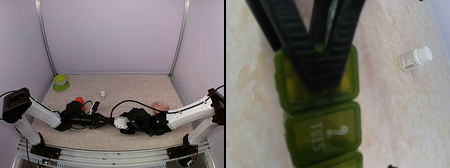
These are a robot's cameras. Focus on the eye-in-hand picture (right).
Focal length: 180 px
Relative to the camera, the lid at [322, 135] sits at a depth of 8.3 cm.
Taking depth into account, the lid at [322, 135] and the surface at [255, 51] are 13.7 cm apart.
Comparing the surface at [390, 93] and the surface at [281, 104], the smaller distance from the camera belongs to the surface at [281, 104].
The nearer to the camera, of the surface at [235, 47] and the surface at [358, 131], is the surface at [358, 131].
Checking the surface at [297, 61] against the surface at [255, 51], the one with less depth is the surface at [297, 61].
